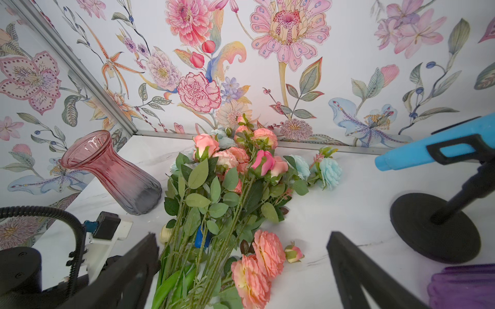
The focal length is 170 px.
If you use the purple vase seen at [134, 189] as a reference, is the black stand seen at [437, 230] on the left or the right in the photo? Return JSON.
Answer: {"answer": "right"}
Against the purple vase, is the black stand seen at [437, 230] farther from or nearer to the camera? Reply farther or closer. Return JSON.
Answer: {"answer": "closer"}
